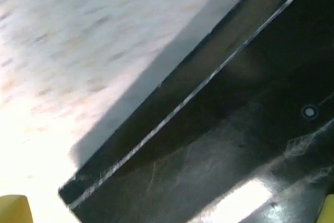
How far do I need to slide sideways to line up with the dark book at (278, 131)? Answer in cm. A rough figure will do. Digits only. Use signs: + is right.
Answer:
3
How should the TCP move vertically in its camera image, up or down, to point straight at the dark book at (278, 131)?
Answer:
up
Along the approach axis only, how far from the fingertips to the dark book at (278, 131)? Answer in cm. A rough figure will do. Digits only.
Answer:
1
